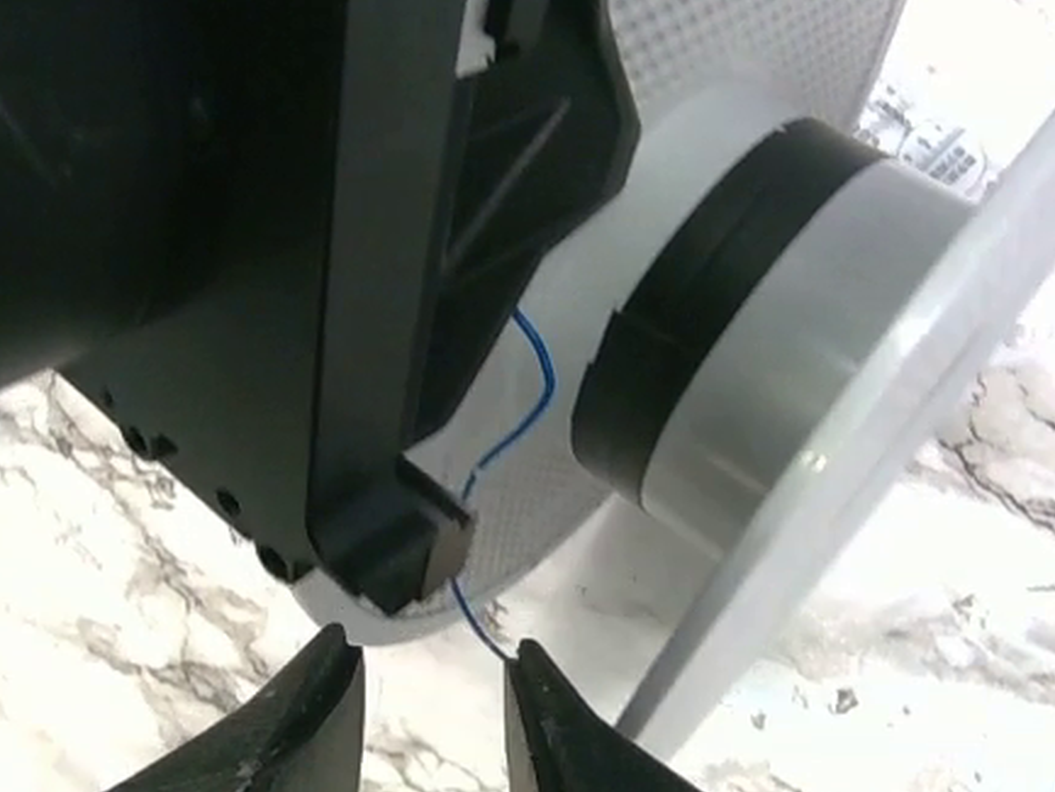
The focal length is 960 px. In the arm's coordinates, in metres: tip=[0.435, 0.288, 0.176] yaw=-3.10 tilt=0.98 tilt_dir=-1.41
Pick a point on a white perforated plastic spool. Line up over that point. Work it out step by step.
White perforated plastic spool: pixel (797, 18)
Going straight down, the gripper lands at: (542, 647)
Error right in the image ≈ 0.065 m
Error up in the image ≈ 0.121 m
Image right, in the arm's axes = (cos(yaw), sin(yaw)) = (cos(-3.10), sin(-3.10)) = (-0.999, -0.042)
Image up, in the arm's axes = (-sin(yaw), cos(yaw)) = (0.042, -0.999)
Move = error right · image right + error up · image up = 0.065 · (-0.999, -0.042) + 0.121 · (0.042, -0.999) = (-0.060, -0.124) m
Goal = tip + move = (0.435, 0.288) + (-0.060, -0.124) = (0.375, 0.164) m
Distance to move = √((-0.060)² + (-0.124)²) = 0.138 m
Lined up before the move (within 0.02 m)? 0.138 ≥ 0.02, so no
